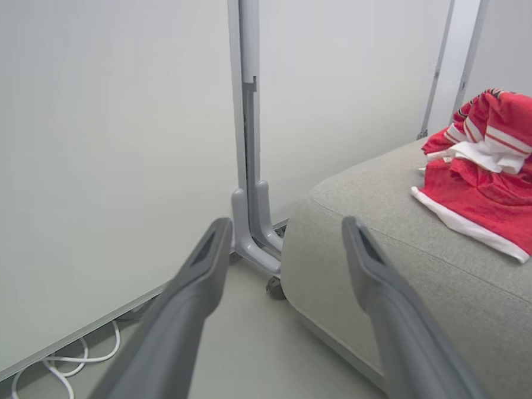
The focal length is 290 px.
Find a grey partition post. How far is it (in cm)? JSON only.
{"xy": [251, 146], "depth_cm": 71.8}
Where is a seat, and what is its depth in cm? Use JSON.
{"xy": [509, 320], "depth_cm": 30.2}
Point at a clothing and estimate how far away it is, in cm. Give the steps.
Position in the image: (491, 178)
Edges: (469, 236), (530, 97)
Size in pixels = sqrt((530 - 469)^2 + (236 - 97)^2) = 152 px
Actual size ≈ 17.3 cm
Depth = focal length * actual size / size in pixels = 290 * 17.3 / 152 = 33.0 cm
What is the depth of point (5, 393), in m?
0.505
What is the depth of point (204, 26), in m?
0.531
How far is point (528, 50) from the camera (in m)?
1.076
